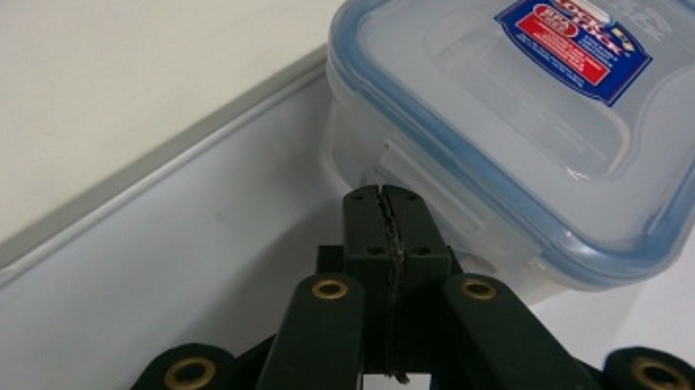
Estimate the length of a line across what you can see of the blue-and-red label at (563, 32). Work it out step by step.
Real span: about 3.6 cm
Edge pixels: (521, 0), (631, 83)
Span in pixels = sqrt((631 - 521)^2 + (83 - 0)^2) = 138 px
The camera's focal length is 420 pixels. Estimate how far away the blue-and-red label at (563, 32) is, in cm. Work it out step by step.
Distance = focal length * real span / span in pixels = 420 * 3.6 / 138 = 11.0 cm
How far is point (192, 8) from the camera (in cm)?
14.1
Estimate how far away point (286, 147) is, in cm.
14.0
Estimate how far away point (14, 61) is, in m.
0.118
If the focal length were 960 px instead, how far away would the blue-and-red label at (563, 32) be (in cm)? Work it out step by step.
Distance = focal length * real span / span in pixels = 960 * 3.6 / 138 = 25.0 cm
